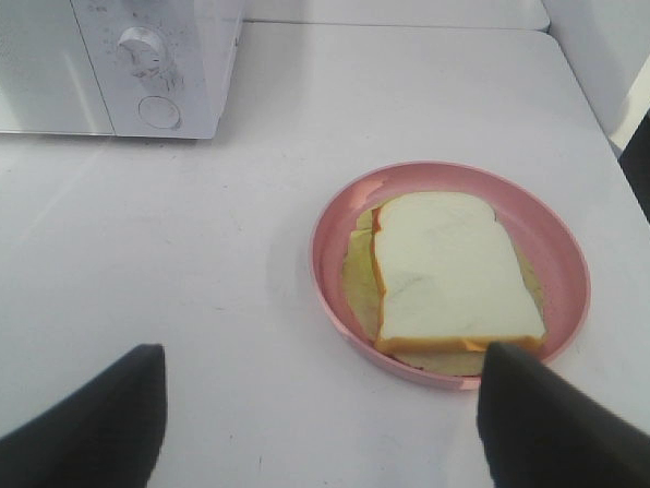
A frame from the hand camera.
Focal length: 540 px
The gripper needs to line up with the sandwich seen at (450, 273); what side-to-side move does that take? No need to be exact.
Right: 93 millimetres

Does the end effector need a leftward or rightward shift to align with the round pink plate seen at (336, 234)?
Right

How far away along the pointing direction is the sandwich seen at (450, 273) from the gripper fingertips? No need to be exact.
Approximately 244 millimetres

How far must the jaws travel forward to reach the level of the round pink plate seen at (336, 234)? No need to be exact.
Approximately 323 millimetres

